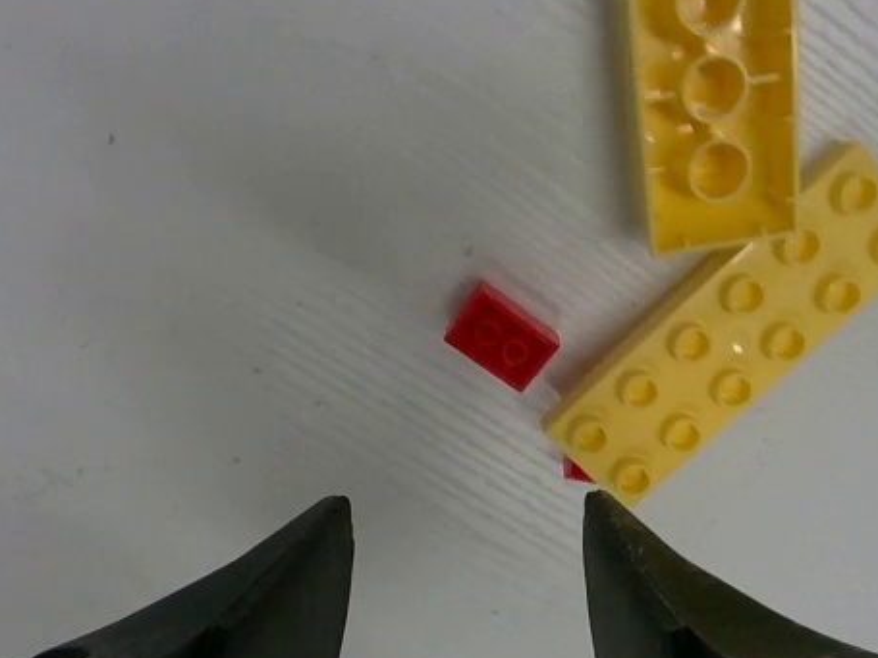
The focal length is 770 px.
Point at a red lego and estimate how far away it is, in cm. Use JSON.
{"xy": [493, 329], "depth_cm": 18.6}
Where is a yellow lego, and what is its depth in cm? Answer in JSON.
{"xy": [753, 309], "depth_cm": 17.3}
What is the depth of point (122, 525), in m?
0.224
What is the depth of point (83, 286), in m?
0.193
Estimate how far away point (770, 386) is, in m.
0.183
